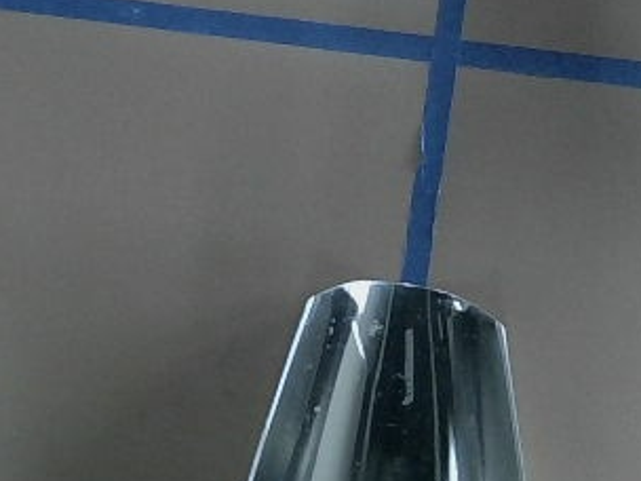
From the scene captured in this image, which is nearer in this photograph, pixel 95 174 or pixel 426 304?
pixel 426 304

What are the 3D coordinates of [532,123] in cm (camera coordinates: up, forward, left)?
(4.3, 36.7, -7.9)

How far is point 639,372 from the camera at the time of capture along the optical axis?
35.2 centimetres

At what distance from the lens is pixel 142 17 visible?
1.242 feet

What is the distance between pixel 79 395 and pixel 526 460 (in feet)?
0.546

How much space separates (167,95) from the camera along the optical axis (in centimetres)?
37.4

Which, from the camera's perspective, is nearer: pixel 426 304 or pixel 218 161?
pixel 426 304

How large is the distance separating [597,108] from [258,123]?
0.126 m

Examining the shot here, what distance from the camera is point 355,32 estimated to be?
375 millimetres

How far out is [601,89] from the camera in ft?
1.207

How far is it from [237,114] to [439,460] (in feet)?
0.488

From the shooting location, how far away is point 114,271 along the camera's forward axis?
36.5cm

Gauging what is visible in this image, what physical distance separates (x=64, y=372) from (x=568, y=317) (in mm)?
187

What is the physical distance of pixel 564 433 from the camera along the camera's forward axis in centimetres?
35.0

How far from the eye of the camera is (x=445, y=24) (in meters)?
0.374

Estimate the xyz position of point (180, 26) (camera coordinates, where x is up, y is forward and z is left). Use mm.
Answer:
(81, 377, 53)

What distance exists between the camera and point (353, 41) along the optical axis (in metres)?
0.374

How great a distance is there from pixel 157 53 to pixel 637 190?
0.187 metres

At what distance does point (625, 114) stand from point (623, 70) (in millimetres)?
17

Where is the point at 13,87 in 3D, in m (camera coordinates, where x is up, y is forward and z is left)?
(0.058, 0.377, 0.117)
